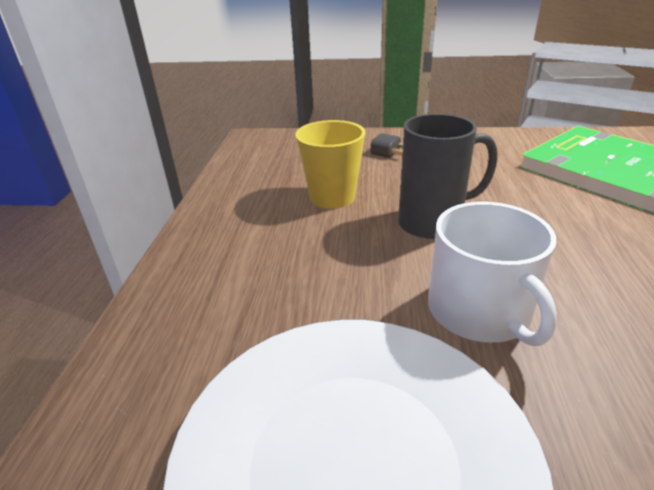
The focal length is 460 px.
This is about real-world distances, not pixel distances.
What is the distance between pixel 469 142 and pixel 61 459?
41.9cm

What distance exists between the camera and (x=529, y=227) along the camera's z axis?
1.257ft

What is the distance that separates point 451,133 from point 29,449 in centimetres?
46.0

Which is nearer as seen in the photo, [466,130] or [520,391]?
[520,391]

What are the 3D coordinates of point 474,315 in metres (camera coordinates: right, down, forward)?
(0.116, 0.055, 0.360)

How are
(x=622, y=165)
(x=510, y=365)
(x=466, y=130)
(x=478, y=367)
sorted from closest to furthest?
(x=478, y=367) → (x=510, y=365) → (x=466, y=130) → (x=622, y=165)

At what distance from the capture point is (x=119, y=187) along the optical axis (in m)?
1.392

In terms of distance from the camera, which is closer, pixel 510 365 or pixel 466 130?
pixel 510 365

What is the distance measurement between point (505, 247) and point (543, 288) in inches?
3.83

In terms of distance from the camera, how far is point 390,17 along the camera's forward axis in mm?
2337

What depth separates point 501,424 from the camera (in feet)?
0.973

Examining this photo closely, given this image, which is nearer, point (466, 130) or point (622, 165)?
point (466, 130)

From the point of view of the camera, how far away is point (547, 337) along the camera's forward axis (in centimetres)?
32.1

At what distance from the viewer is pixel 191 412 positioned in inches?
12.13

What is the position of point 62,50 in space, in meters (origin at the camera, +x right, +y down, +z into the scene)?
(-0.652, -0.482, 1.125)

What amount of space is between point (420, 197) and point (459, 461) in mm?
262

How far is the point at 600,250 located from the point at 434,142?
20.7 centimetres

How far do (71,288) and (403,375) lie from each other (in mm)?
1800

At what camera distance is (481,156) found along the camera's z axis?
66.4cm

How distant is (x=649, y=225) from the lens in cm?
50.3

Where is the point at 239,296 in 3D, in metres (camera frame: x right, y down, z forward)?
(-0.082, 0.048, 0.430)

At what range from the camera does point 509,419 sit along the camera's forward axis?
0.977ft

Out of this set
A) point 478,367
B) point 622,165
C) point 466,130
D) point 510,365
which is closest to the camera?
point 478,367
